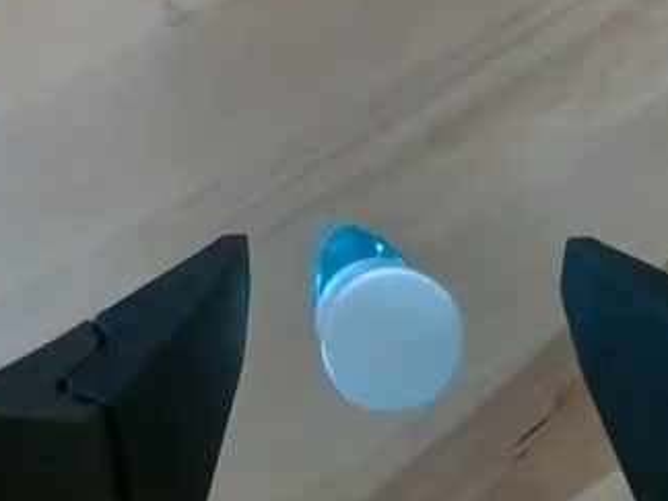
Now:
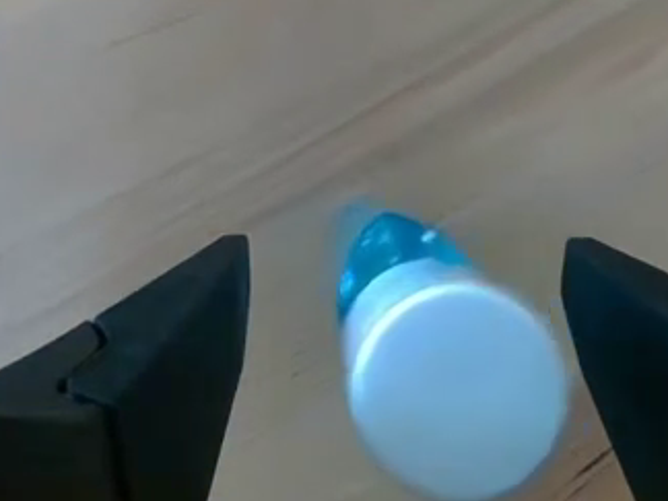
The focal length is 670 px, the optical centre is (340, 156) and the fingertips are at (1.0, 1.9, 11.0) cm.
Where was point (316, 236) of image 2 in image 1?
[304, 251]
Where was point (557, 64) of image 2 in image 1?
[489, 107]
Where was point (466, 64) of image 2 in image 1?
[417, 109]
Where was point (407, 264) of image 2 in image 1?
[360, 262]
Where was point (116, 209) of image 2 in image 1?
[137, 237]
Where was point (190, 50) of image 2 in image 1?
[192, 106]
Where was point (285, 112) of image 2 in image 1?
[273, 152]
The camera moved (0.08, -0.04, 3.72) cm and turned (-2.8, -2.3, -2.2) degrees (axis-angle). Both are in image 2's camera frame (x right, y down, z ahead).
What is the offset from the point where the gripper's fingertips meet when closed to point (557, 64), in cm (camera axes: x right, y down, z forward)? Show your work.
Same point in image 1: (489, 107)
Lens distortion: small
Without the rotation = (489, 107) rotated by (2.8, 2.3, 2.2) degrees = (521, 80)
Disparity in x = 521 - 557 = -36 px
Pixels from centre = 521 - 340 = 181 px
Depth = (focal length * move right - pixels from centre * move ahead) / disparity = (670 * 0.08 - 181 * 3.72) / (-36) = (53.6 - 673.32) / (-36) = -619.72 / (-36) = 17.2 cm
Right of the camera = (x - centre x) * depth / focal length = (557 - 340) * 17.2 / 670 = 5.6 cm
Down from the camera = (y - centre y) * depth / focal length = (64 - 156) * 17.2 / 670 = -2.4 cm
From the fingertips = (right, down, depth) - fingertips = (5.6, -2.4, 17.2) - (1.0, 1.9, 11.0) = (4.6, -4.3, 6.2) cm
If I closed now, would that point be between the fingertips? no
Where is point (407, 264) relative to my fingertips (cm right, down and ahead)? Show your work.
Same point in image 1: (360, 262)
Lens distortion: small
Without the rotation = (360, 262) rotated by (2.8, 2.3, 2.2) degrees = (383, 230)
Disparity in y = 230 - 264 = -34 px
Pixels from centre = 230 - 156 = 74 px
Depth = (focal length * move down - pixels from centre * move ahead) / disparity = (670 * (-0.04) - 74 * 3.72) / (-34) = (-26.8 - 275.28) / (-34) = -302.08 / (-34) = 8.9 cm
Right of the camera = (x - centre x) * depth / focal length = (407 - 340) * 8.9 / 670 = 0.9 cm
Down from the camera = (y - centre y) * depth / focal length = (264 - 156) * 8.9 / 670 = 1.4 cm
From the fingertips = (right, down, depth) - fingertips = (0.9, 1.4, 8.9) - (1.0, 1.9, 11.0) = (-0.1, -0.5, -2.1) cm
If I closed now, would that point be between the fingertips? maybe
